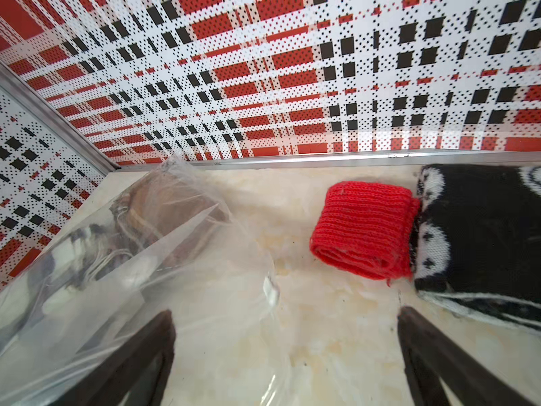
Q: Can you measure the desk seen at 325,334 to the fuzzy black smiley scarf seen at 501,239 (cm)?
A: 21.3cm
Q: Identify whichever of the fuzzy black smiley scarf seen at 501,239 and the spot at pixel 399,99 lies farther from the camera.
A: the spot at pixel 399,99
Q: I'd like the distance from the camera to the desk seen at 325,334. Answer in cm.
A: 27.6cm
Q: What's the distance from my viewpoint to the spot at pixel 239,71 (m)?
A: 0.406m
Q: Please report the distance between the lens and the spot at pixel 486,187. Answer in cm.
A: 25.4cm
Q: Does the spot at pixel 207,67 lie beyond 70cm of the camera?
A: no
